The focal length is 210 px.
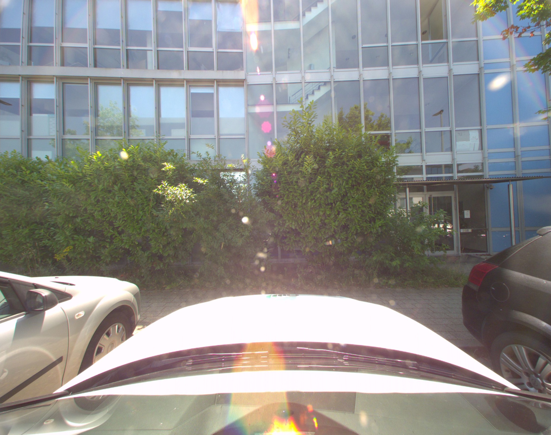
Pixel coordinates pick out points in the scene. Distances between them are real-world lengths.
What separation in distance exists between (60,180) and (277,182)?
5.39 m

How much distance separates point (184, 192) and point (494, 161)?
37.7 feet

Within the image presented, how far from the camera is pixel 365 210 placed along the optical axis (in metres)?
4.45

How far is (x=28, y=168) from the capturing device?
484 centimetres

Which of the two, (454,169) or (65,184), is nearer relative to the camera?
(65,184)

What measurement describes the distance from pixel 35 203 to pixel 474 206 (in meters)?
14.6

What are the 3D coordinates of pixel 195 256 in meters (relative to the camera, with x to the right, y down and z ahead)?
(-2.03, 0.96, 5.01)

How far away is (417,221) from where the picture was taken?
15.9ft

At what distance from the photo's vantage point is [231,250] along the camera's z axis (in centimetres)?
442

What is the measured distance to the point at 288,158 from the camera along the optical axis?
14.3 feet

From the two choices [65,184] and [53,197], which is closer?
[65,184]

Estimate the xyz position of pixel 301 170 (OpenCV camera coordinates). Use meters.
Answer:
(0.44, -0.89, 4.08)

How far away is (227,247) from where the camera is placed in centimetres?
461

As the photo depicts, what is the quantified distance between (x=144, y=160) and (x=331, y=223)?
422 cm

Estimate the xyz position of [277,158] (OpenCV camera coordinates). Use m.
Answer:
(-0.05, -1.18, 4.26)

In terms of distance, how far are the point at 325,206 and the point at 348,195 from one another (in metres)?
0.52

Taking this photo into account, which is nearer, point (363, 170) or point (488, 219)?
point (363, 170)

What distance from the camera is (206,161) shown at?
4713 millimetres

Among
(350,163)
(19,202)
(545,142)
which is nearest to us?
(350,163)

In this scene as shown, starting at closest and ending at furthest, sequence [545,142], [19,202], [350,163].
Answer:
[350,163] → [19,202] → [545,142]

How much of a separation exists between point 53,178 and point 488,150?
1434 centimetres

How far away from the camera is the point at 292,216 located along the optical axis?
4469mm

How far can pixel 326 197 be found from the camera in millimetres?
4278
